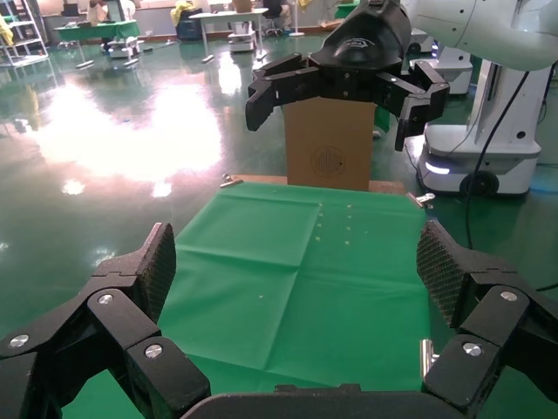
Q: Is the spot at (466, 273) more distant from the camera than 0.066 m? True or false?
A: true
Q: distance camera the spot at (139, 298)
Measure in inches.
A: approximately 4.6 in
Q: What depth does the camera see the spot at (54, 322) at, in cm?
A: approximately 9.7 cm
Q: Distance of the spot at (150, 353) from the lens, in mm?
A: approximately 85 mm
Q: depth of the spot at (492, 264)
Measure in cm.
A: approximately 12.3 cm
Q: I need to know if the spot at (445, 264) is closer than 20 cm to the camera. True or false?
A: true
